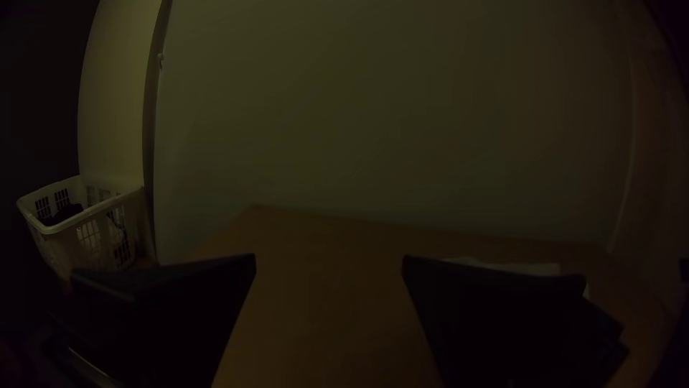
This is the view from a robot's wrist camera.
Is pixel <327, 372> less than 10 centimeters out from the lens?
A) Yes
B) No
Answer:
B
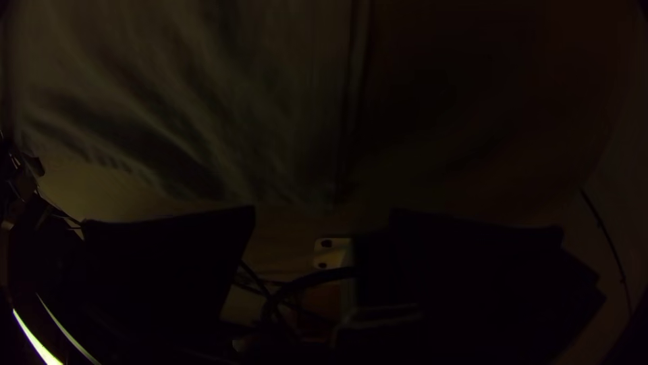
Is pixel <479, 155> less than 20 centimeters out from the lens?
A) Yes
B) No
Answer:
A
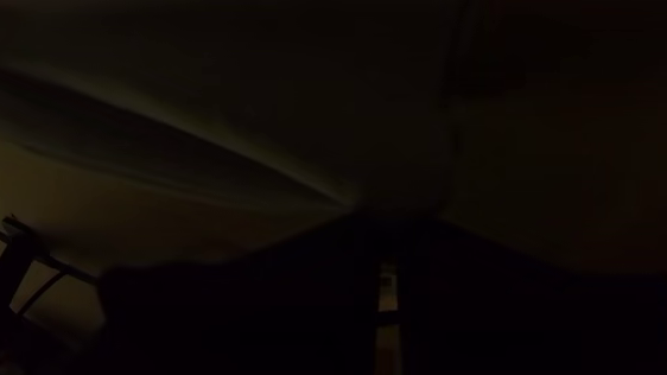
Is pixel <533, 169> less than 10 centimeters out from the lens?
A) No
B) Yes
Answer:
A
